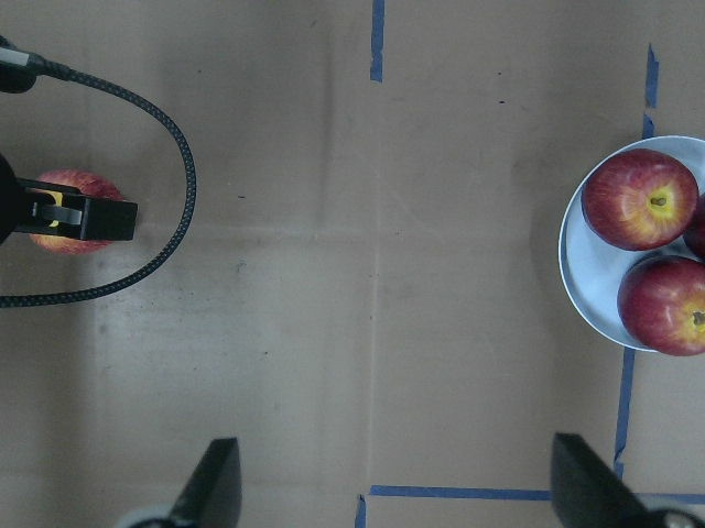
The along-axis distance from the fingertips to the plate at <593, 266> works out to 28.9 centimeters.
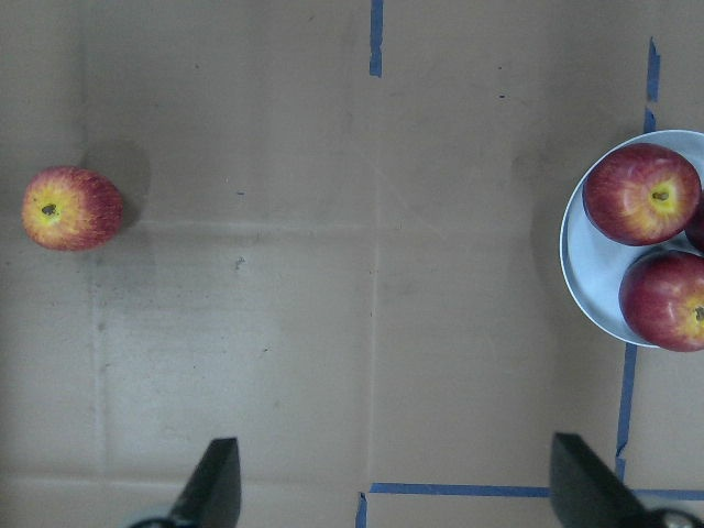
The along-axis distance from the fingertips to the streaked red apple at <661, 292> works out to 23.5 centimeters.
